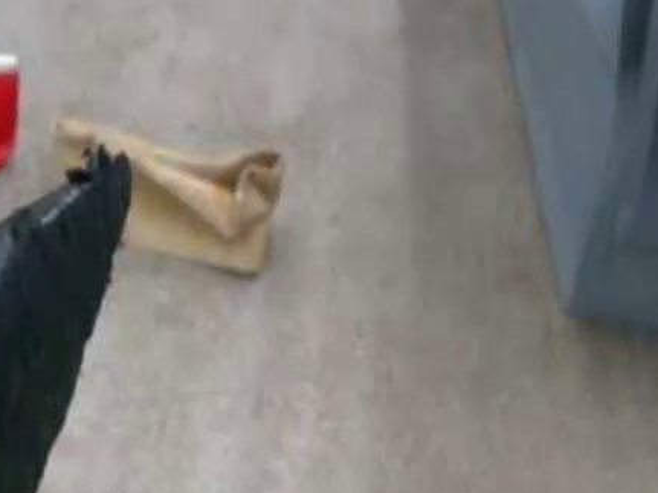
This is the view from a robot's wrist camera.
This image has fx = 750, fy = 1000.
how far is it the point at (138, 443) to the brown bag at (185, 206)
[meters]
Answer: That's roughly 0.154 meters.
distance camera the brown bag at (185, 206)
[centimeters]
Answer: Roughly 60.4 centimeters.
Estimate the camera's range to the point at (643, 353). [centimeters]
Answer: The point at (643, 353) sits about 61.5 centimeters away.
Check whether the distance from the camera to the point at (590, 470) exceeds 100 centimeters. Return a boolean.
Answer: false
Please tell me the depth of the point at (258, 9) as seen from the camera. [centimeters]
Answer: About 88.7 centimeters from the camera.
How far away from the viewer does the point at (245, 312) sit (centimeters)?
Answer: Around 59.3 centimeters.
